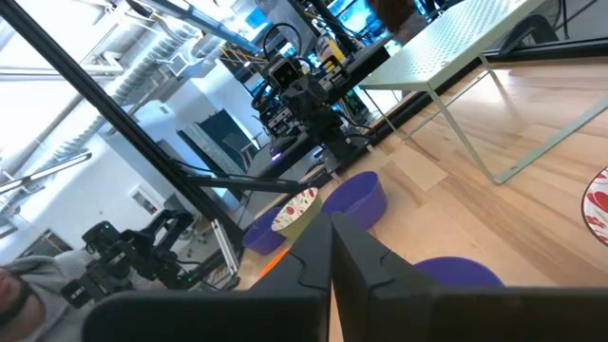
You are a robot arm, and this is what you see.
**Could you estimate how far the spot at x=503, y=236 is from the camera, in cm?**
Approx. 30.4 cm

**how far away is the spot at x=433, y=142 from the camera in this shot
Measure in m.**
Approx. 0.554 m

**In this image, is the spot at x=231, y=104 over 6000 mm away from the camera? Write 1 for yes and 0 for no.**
0

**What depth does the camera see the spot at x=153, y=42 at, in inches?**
Approx. 153.3 in

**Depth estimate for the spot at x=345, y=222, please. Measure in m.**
Approx. 0.096 m

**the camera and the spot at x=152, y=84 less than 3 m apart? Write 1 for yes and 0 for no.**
0

